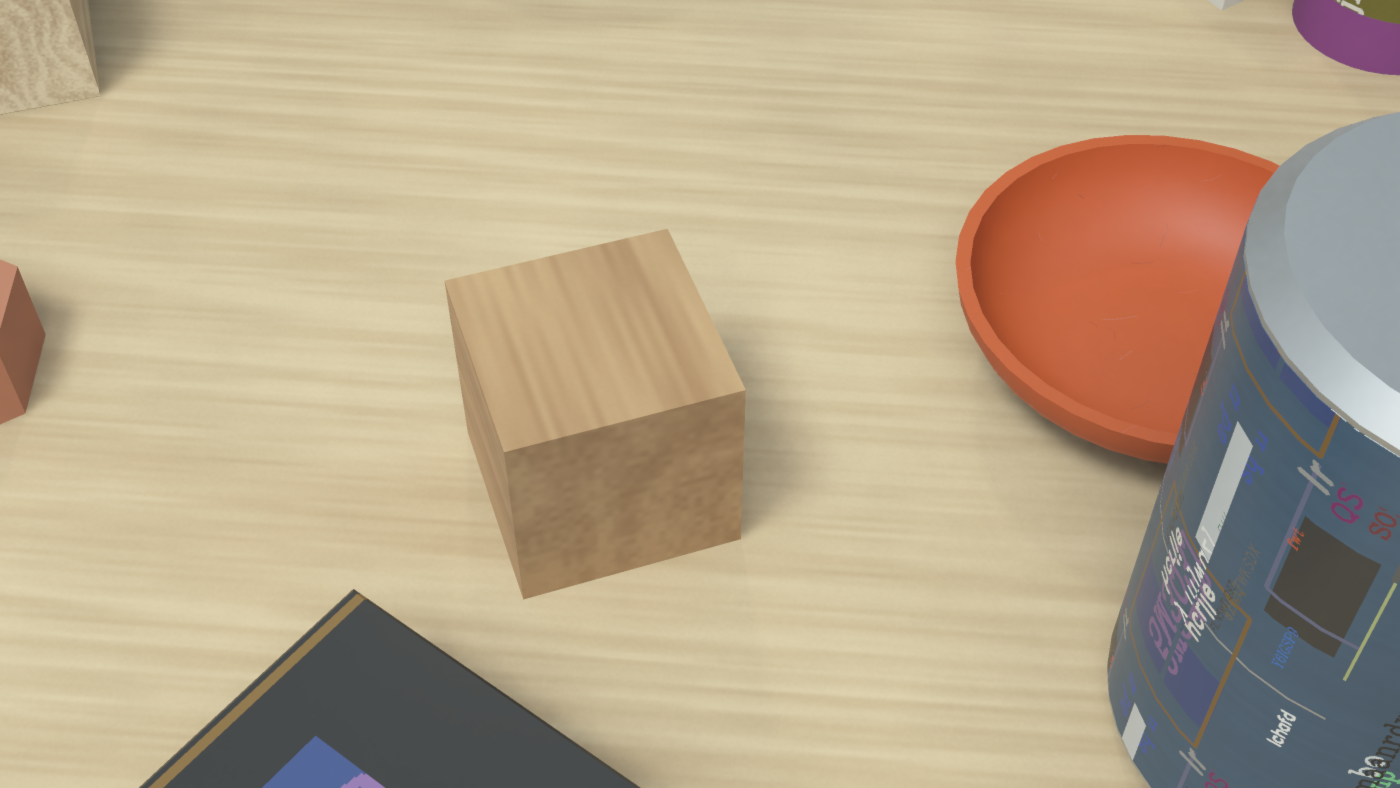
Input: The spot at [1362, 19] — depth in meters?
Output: 0.414
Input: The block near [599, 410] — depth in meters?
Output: 0.292
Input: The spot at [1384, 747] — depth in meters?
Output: 0.242
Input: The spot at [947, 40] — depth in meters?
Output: 0.431
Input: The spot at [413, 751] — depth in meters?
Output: 0.265
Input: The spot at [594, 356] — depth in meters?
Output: 0.300
